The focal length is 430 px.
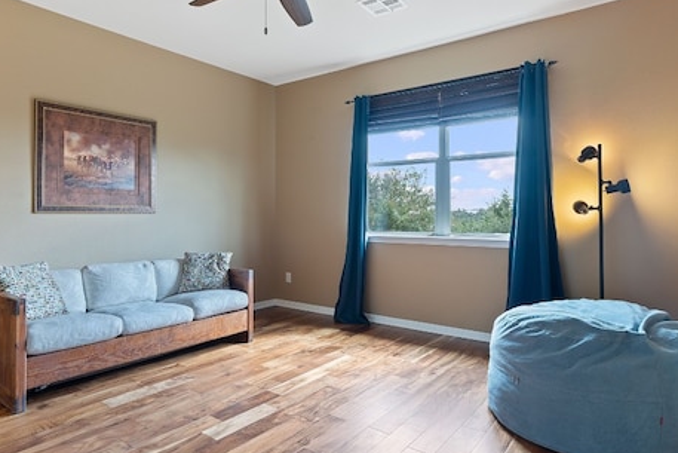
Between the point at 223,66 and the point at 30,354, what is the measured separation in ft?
11.6

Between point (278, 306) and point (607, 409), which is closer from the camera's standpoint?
point (607, 409)

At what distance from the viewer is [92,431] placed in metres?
2.25

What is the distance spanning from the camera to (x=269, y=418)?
2460 mm

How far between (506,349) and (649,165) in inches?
78.5

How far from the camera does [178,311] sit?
3.42 m

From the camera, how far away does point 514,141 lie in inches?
155

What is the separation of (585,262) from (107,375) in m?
3.79

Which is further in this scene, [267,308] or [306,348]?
[267,308]

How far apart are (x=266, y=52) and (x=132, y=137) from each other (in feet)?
5.25

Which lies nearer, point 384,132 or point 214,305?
point 214,305

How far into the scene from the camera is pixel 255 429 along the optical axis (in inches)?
91.3

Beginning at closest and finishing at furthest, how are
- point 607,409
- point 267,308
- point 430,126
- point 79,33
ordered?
point 607,409 → point 79,33 → point 430,126 → point 267,308

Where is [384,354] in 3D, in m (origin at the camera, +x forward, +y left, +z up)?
(3.68, -0.38, -1.09)

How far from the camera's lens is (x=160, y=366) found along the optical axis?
3.28 meters

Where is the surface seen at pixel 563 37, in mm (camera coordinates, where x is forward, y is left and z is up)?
(3676, -1834, 1546)

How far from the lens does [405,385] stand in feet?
9.83

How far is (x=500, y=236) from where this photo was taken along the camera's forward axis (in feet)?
13.2

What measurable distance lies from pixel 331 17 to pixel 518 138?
1898 millimetres

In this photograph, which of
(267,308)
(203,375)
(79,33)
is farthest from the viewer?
(267,308)

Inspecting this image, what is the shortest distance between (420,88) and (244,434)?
3.52 meters

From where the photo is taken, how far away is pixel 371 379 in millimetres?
3089

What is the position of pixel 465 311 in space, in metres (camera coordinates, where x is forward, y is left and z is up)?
(4.17, -1.19, -0.81)
